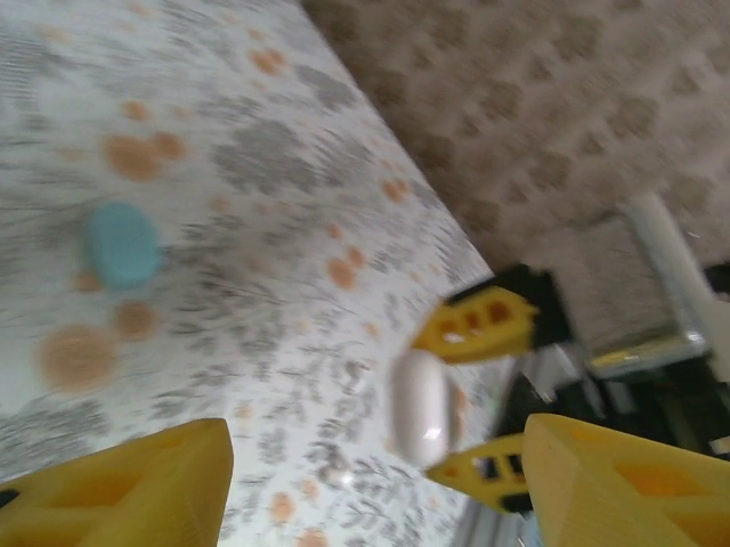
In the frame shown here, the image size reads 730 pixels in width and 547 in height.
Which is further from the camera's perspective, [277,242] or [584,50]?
[584,50]

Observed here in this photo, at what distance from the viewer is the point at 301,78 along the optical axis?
62.4 cm

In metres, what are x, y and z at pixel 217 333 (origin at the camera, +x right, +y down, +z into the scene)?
(-0.114, 0.045, 0.334)

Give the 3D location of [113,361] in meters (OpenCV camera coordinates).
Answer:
(-0.158, 0.054, 0.273)

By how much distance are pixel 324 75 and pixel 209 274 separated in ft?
1.462

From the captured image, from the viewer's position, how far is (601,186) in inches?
27.50

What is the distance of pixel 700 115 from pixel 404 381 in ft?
2.254

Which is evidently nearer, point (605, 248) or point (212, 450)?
point (212, 450)

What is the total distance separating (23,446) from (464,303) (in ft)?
0.762

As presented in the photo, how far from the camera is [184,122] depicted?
1.369 ft

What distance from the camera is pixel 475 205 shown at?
798mm

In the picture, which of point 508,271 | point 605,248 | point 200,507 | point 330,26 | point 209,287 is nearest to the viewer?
point 200,507

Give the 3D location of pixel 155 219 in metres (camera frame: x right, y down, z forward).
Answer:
(-0.166, -0.043, 0.344)

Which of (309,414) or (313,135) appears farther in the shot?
(313,135)

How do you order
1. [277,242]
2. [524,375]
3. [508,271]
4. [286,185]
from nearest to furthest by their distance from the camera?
[508,271] < [277,242] < [286,185] < [524,375]

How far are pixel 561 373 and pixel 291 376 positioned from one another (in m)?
0.574

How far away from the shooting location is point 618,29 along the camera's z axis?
0.618 m

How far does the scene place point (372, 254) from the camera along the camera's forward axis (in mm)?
532

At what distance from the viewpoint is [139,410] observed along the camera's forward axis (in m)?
0.270

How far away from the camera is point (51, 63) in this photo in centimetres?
34.6

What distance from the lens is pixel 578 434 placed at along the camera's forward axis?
78mm

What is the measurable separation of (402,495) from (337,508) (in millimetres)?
75

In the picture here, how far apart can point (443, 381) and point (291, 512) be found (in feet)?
0.647
